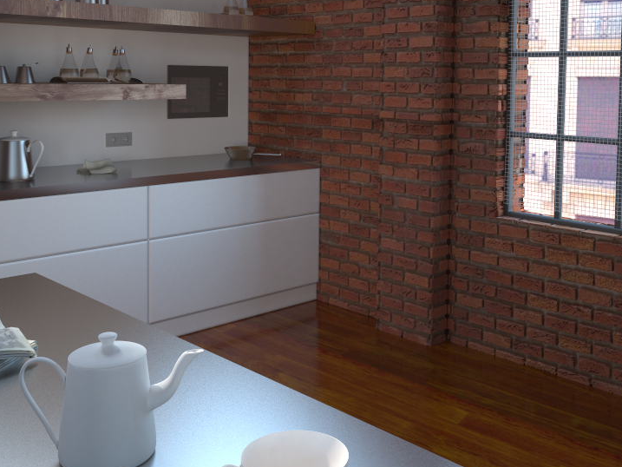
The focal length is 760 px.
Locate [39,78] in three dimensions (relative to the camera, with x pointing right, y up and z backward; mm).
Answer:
(-1468, 838, -4146)

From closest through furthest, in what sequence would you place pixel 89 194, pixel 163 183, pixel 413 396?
pixel 413 396, pixel 89 194, pixel 163 183

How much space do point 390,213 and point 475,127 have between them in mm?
667

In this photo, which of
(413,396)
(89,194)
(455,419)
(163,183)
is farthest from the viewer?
(163,183)

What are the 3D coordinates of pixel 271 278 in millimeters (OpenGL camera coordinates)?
(-224, -252, -4542)

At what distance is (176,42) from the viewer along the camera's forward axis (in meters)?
4.66

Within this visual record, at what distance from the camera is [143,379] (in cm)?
100

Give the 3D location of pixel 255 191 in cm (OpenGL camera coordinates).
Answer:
(-31, 24, -435)

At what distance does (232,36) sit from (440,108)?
174 cm

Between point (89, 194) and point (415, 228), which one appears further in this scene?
point (415, 228)

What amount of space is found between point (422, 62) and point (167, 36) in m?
1.69

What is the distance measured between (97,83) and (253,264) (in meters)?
1.34

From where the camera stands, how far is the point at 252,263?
4426 millimetres

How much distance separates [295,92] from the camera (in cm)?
476

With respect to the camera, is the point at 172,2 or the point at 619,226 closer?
the point at 619,226

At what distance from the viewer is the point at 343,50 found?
439 cm

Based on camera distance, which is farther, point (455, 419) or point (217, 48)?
point (217, 48)

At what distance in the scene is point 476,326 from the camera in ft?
13.0

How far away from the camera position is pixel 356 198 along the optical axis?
4.49 m

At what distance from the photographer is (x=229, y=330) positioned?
4291mm

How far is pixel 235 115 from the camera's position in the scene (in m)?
5.05

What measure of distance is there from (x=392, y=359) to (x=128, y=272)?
1370 mm

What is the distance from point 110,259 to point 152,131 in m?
1.11
